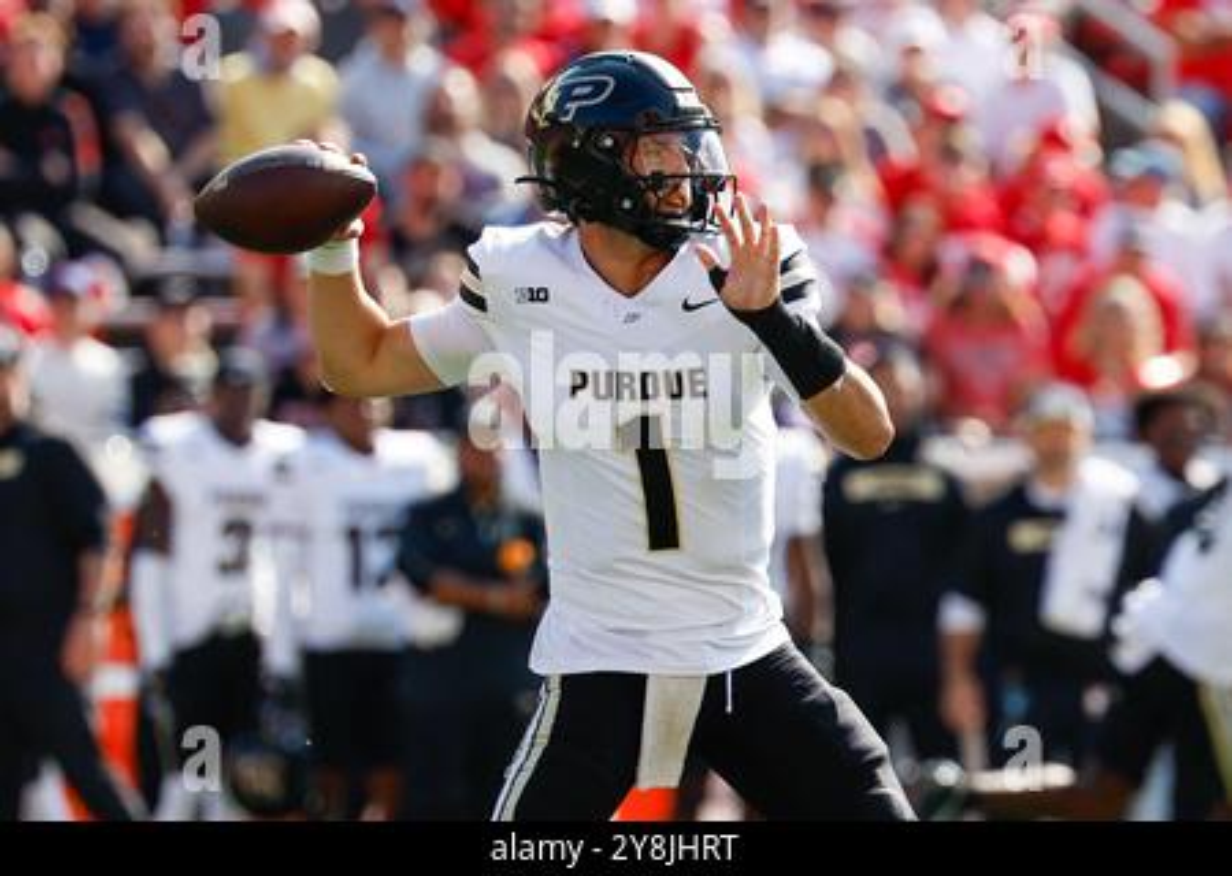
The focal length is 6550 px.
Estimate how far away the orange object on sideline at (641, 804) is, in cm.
1910.9
